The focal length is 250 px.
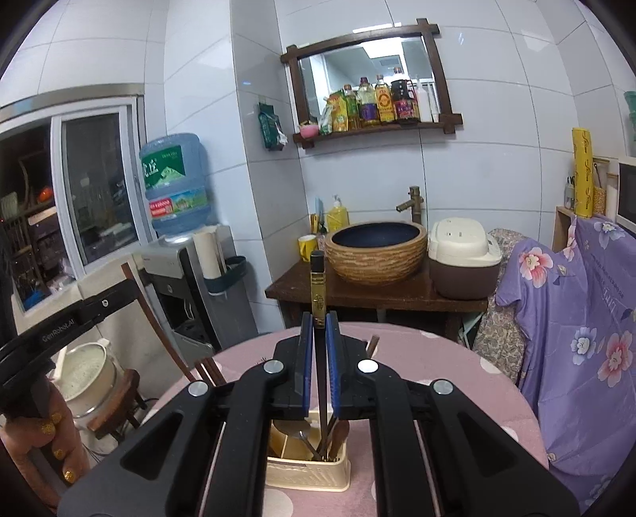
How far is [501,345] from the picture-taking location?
0.585 metres

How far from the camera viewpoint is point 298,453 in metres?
0.243

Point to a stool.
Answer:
[118, 407]

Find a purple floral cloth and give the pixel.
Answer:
(576,318)

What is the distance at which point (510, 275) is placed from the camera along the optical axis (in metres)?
0.558

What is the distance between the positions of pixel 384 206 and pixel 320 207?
31.6 cm

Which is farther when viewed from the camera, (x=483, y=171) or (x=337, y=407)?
(x=483, y=171)

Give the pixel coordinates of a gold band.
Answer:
(318,294)

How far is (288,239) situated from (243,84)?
704 mm

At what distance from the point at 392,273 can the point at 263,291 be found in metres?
0.554

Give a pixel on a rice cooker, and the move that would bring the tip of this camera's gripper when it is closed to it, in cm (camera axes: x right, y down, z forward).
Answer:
[463, 259], offset (38.3, -3.2, 43.7)

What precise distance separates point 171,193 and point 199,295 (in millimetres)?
391

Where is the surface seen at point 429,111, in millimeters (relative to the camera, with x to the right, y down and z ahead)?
(446, -582, 777)

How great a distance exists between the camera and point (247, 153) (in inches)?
32.50

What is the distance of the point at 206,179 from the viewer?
93.3 centimetres

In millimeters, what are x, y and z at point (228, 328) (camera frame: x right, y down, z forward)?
(-386, 304, 969)

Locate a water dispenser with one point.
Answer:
(191, 263)

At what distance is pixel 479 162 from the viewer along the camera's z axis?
0.831 meters

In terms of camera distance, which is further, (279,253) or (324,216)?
(324,216)

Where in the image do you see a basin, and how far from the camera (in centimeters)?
(376, 255), 73.4 centimeters

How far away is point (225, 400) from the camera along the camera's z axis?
2.73 inches

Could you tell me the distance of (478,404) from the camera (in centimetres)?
31.6

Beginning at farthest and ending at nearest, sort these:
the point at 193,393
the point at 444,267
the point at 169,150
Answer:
the point at 169,150, the point at 444,267, the point at 193,393
